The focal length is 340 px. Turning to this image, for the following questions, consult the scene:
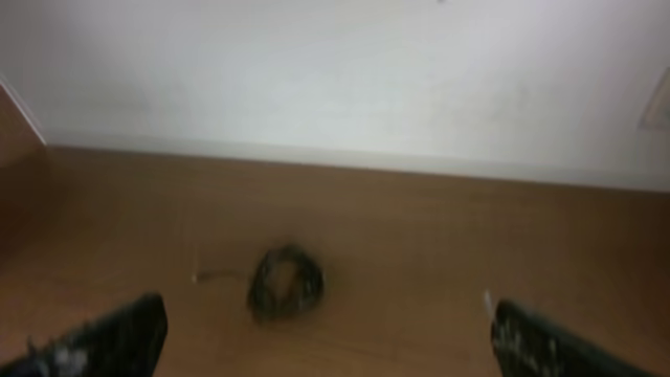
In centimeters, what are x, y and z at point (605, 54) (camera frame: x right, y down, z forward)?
(42.7, -20.6, 52.5)

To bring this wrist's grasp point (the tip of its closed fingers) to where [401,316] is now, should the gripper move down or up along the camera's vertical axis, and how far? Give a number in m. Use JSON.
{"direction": "down", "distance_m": 0.139}

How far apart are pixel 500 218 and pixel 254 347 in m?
0.446

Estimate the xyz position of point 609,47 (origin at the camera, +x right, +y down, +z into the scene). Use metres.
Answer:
(0.427, -0.215, 0.517)

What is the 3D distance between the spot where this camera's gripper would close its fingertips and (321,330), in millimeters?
385

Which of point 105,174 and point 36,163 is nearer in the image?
point 105,174

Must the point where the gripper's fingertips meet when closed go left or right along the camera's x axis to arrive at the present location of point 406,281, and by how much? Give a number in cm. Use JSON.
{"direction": "right", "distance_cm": 11.0}

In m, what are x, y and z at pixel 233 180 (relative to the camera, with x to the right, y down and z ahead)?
(-0.210, -0.014, 0.728)

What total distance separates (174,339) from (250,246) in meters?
0.178

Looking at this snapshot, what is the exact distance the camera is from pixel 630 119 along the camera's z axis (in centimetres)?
57.2

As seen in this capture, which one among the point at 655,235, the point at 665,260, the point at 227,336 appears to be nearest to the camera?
the point at 227,336

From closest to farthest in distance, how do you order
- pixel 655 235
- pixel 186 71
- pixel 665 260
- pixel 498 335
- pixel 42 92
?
pixel 498 335 → pixel 665 260 → pixel 655 235 → pixel 186 71 → pixel 42 92

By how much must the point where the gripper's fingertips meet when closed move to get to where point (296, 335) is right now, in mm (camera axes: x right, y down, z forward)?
(-46, 160, 350)

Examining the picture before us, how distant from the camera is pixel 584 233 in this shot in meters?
0.545

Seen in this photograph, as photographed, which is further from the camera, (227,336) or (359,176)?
(359,176)

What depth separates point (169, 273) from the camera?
540mm

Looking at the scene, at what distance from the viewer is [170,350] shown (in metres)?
0.440

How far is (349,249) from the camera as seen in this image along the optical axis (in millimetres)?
554

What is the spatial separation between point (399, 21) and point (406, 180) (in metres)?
0.293

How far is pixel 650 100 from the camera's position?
54.7 centimetres

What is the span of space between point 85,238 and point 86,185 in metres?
0.191

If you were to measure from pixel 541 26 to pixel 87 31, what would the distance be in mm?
863

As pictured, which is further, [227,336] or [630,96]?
[630,96]

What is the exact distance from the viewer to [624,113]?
1.864 feet

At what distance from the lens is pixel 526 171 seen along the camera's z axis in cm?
67.7

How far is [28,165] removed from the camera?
2.742 feet

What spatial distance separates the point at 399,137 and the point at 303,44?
10.29 inches
